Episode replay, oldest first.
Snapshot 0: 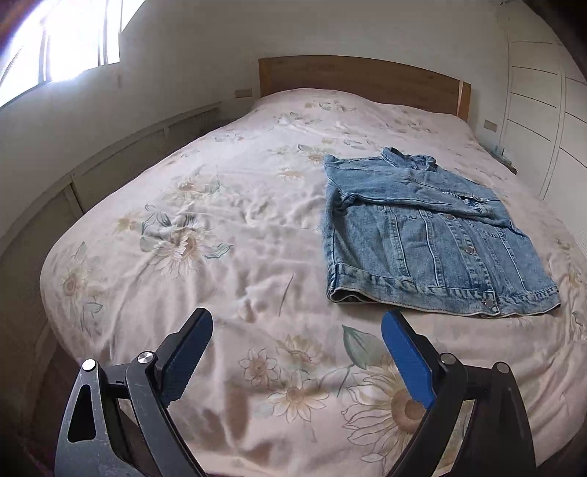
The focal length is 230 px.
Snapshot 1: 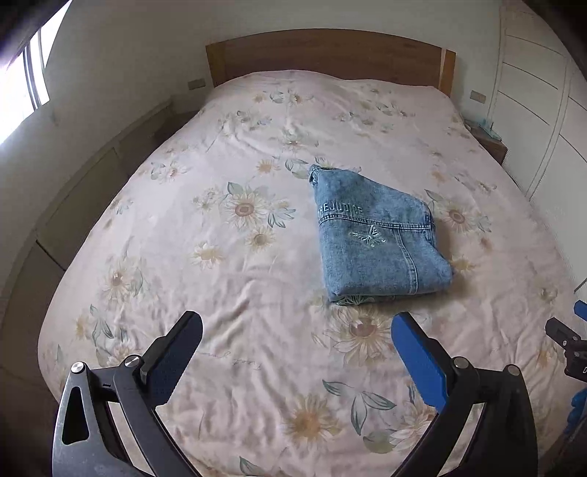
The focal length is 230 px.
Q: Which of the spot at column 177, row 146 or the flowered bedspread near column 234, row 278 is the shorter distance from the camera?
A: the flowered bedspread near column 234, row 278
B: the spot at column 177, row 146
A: A
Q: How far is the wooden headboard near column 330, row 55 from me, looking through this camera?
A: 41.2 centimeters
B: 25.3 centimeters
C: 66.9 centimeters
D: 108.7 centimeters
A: D
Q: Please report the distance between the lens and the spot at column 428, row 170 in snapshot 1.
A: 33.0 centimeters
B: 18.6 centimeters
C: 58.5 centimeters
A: C
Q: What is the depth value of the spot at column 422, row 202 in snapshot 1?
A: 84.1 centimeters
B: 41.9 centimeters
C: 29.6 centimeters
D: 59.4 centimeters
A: B
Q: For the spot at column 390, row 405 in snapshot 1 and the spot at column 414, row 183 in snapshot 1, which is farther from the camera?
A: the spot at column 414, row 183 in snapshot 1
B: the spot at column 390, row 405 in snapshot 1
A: A
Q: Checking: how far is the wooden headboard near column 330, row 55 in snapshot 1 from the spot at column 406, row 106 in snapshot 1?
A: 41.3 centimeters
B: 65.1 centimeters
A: B
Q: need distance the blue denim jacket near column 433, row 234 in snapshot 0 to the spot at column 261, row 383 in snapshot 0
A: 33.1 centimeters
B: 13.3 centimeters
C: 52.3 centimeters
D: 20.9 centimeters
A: A
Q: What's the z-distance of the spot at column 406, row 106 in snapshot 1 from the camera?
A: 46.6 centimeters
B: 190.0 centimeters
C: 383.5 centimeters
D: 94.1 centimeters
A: D
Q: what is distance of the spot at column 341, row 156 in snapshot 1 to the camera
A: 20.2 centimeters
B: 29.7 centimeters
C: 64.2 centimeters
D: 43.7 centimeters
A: C
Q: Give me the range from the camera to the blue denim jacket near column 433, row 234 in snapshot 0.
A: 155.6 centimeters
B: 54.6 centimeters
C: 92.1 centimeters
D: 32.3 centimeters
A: D
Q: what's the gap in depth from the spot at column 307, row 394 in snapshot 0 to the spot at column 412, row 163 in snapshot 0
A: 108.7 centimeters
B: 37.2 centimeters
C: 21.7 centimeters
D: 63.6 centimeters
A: B
